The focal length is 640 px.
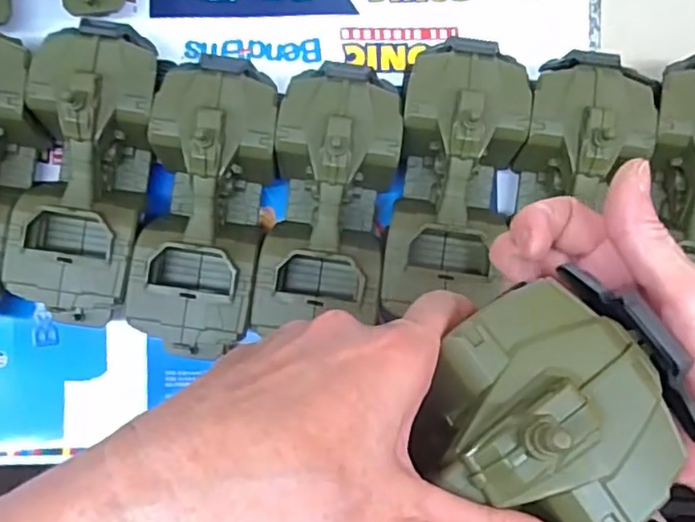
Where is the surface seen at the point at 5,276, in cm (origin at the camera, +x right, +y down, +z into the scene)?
(-21.5, 1.0, 40.4)

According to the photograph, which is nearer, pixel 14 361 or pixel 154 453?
pixel 154 453

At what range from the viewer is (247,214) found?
444mm

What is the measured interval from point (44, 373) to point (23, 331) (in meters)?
0.035

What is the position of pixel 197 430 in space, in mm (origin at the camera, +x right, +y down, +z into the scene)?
(-37, 41, 158)

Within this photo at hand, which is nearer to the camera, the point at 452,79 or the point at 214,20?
the point at 452,79

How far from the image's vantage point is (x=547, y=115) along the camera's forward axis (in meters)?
0.402

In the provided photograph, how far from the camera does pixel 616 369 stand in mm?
205

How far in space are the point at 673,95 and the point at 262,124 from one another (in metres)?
0.260

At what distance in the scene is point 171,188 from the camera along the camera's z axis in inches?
17.71

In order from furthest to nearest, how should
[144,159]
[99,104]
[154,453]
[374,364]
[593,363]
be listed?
[144,159], [99,104], [593,363], [374,364], [154,453]

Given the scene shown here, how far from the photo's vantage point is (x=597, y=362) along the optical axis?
0.206 metres

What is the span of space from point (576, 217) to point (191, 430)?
0.177 m

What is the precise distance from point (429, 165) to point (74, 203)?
9.22 inches

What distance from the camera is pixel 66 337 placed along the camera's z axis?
469 mm

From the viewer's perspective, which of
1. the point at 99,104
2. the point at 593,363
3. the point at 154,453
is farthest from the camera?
the point at 99,104

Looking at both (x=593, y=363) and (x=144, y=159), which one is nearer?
(x=593, y=363)

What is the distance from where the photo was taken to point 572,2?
1.534 feet

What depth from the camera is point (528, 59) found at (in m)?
0.469

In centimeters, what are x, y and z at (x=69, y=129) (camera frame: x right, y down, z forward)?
(-17.0, -8.0, 39.4)

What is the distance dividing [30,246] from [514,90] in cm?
32.4

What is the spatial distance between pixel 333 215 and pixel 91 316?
0.180 m

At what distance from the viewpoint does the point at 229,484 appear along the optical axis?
0.148 meters
